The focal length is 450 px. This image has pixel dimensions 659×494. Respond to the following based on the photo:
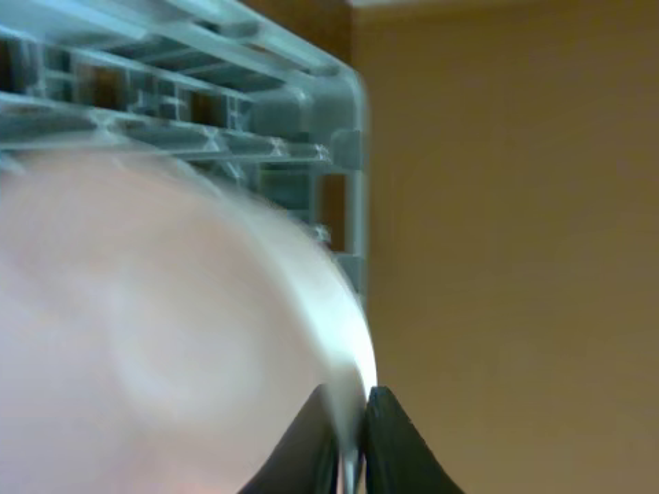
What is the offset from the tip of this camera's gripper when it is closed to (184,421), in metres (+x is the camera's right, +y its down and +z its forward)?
(-0.045, 0.015, 0.033)

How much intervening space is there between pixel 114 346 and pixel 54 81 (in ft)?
0.464

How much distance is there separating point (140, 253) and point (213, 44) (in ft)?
0.469

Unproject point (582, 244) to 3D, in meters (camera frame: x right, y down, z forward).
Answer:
(0.274, -0.002, 0.468)

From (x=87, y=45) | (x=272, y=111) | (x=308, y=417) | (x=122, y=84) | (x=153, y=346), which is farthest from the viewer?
(x=272, y=111)

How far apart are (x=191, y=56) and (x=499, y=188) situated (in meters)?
0.378

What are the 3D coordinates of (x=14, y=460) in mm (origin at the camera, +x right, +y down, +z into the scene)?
(-85, 58, 124)

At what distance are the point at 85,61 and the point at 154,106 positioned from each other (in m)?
0.046

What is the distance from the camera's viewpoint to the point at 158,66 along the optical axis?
0.243 meters

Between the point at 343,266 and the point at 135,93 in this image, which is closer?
the point at 135,93

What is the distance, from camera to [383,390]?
0.089m

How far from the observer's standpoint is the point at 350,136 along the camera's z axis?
0.343m

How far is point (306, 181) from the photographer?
0.356 m

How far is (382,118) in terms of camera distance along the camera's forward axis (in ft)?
1.817

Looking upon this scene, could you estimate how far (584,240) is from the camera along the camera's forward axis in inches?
18.39

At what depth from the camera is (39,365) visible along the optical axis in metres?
0.129

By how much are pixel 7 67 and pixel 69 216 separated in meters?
0.113

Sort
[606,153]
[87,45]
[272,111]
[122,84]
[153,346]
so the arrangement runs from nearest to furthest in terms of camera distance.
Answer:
1. [153,346]
2. [87,45]
3. [122,84]
4. [272,111]
5. [606,153]

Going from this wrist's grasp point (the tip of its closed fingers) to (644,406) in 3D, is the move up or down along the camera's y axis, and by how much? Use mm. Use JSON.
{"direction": "down", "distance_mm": 135}

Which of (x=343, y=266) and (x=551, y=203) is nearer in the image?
(x=343, y=266)

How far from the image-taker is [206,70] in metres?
0.260

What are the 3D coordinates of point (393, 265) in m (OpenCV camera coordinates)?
(0.081, 0.023, 0.561)

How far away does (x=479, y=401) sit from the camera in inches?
20.82

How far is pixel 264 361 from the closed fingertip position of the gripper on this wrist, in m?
0.038

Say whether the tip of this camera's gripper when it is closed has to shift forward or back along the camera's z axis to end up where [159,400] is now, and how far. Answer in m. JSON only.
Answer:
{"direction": "forward", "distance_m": 0.034}

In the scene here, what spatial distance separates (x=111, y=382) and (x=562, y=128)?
49.4 centimetres

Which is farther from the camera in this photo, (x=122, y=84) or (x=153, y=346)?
(x=122, y=84)
